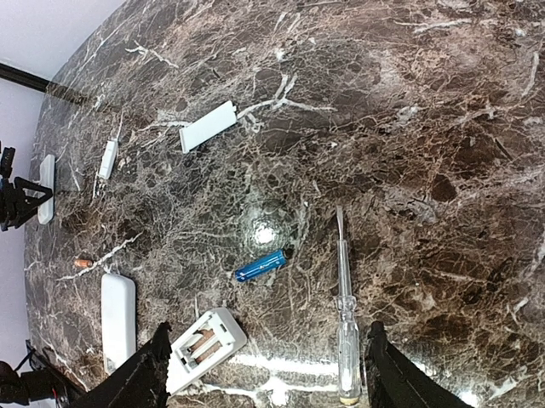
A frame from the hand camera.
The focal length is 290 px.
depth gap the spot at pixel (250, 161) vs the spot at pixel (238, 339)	1.2 inches
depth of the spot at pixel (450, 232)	5.9 inches
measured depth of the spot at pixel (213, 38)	10.7 inches
